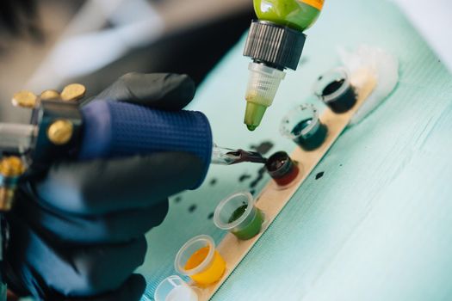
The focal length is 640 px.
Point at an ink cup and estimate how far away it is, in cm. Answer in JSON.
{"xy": [201, 261], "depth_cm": 24.3}
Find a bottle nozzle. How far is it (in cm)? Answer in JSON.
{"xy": [260, 92], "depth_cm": 23.4}
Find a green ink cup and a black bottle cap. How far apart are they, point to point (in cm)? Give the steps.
Green ink cup: at (239, 216), depth ≈ 24.6 cm
Black bottle cap: at (275, 45), depth ≈ 22.8 cm
Difference across the image ≈ 6.4 cm
Depth difference = 24.6 - 22.8 = 1.8 cm
Straight-line distance = √(difference across the image² + depth difference²) = √(6.4² + 1.8²) = 6.6 cm
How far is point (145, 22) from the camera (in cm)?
30.3
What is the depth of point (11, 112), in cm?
27.2
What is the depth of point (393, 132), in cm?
23.7
